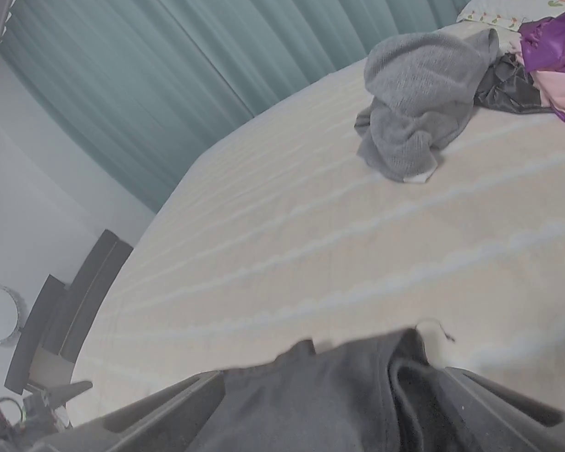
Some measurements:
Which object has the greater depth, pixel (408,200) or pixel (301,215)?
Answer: pixel (301,215)
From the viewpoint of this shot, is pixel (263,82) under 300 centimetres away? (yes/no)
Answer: Yes
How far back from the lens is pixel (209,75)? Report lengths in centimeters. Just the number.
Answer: 138
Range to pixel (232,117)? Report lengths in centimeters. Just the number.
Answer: 158
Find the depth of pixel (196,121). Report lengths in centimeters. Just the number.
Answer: 165
